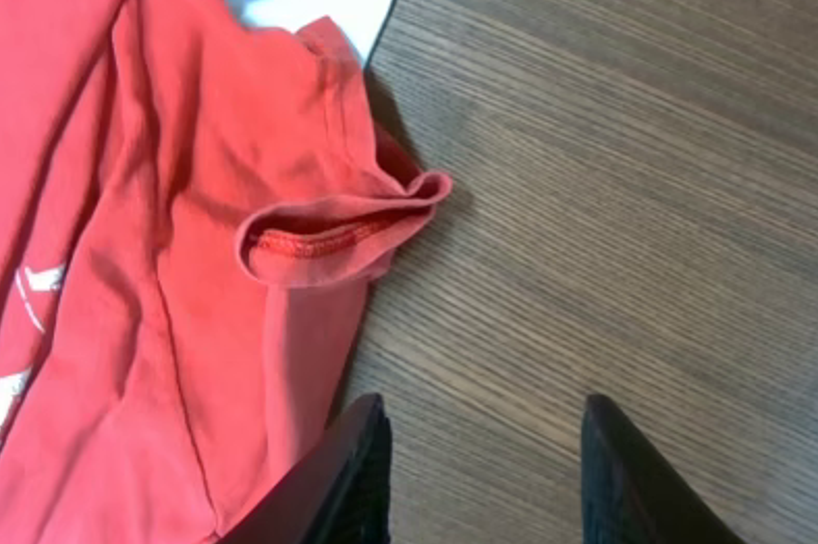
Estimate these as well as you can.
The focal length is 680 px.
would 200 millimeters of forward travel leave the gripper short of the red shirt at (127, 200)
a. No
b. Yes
a
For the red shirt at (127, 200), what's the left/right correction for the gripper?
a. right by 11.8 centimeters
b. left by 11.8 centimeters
b
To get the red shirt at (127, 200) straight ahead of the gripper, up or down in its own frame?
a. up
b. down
b
